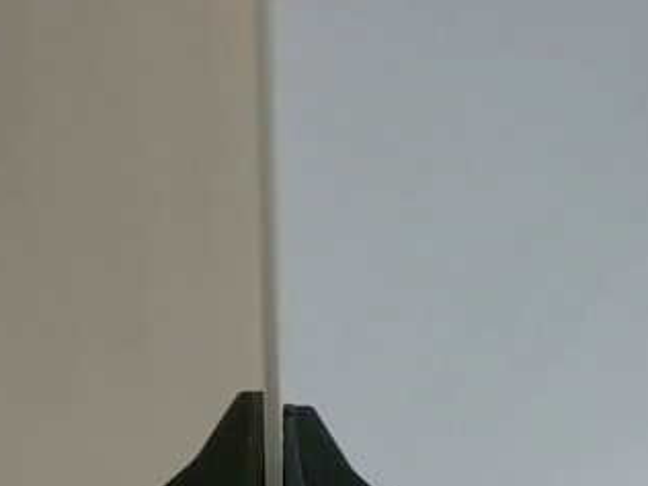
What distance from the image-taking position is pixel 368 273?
655 millimetres

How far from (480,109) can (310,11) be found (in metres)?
0.142

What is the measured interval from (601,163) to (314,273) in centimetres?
23.2

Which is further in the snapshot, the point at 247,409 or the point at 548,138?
the point at 548,138

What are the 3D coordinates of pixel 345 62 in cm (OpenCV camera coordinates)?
(1.4, -12.7, 58.6)

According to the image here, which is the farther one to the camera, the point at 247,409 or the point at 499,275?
the point at 499,275

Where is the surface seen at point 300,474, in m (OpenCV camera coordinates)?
(-0.003, 0.029, 0.099)

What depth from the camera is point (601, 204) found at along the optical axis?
1.987ft

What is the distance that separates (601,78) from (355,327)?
26.5 centimetres

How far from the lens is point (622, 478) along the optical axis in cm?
69.2

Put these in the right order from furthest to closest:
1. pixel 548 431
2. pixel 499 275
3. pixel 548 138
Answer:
pixel 548 431, pixel 499 275, pixel 548 138

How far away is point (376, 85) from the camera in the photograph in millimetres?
596

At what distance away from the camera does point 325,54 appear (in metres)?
0.580

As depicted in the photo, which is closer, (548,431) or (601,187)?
(601,187)

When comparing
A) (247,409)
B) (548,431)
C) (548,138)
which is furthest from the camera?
(548,431)

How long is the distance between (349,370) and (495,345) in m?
0.123

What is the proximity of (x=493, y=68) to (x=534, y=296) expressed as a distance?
0.177m

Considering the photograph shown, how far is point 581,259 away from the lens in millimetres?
621

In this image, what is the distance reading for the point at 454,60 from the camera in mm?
594

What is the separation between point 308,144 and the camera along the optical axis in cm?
60.9

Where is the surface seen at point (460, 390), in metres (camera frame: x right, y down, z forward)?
(0.113, 0.124, 0.674)

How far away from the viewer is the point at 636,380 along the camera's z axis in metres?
0.654

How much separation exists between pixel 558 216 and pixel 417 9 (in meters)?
0.184
